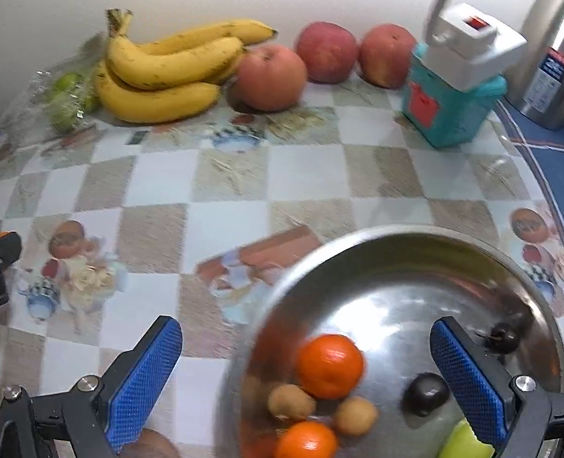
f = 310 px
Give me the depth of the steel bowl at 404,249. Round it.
8 inches
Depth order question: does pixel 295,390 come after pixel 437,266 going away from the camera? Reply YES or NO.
NO
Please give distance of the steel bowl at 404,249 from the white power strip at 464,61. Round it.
6 inches
